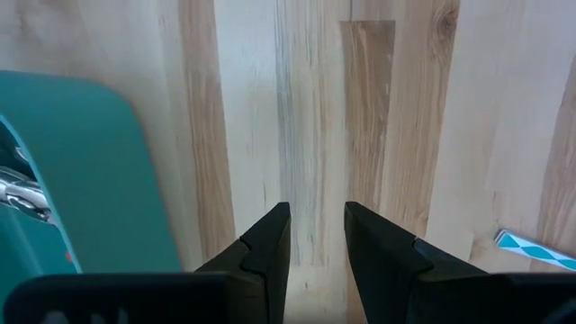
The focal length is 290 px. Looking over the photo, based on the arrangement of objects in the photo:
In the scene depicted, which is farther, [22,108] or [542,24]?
[542,24]

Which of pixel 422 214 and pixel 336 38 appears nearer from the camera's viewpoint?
pixel 336 38

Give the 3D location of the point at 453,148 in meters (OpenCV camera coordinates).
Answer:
(0.132, -0.014, 0.236)

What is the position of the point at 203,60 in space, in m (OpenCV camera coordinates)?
(-0.067, -0.080, 0.223)

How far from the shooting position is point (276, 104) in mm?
231

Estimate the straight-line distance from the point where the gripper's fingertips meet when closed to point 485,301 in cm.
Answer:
7.2

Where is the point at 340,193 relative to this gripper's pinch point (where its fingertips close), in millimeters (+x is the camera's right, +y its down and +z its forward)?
(33, 5, 144)

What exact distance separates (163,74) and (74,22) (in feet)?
0.24

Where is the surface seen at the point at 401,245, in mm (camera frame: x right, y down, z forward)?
(27, 19, 71)

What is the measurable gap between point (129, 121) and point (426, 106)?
0.23 meters

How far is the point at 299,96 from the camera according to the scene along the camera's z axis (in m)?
0.23

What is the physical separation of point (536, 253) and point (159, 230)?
0.33 metres

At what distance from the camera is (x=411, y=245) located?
2.79 inches

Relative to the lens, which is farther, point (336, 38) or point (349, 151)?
point (349, 151)

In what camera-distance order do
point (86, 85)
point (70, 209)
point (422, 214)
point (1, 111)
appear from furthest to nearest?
1. point (422, 214)
2. point (86, 85)
3. point (70, 209)
4. point (1, 111)

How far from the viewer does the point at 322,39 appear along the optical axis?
21.4cm

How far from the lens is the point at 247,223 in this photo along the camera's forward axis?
26.7 centimetres

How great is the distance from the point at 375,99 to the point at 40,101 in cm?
20.9

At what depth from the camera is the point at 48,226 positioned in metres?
0.27

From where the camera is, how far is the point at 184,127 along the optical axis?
0.24 metres

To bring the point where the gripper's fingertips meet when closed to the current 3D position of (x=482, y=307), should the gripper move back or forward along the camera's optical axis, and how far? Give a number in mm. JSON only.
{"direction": "back", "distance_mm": 69}

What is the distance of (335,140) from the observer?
0.782 ft

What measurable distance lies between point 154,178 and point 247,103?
0.10 metres

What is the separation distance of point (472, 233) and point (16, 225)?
1.370ft

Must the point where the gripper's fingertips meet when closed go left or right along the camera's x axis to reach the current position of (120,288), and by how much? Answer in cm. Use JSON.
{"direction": "left", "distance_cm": 3.1}

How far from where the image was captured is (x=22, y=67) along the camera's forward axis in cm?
22.9

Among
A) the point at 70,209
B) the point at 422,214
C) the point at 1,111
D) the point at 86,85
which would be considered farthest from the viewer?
the point at 422,214
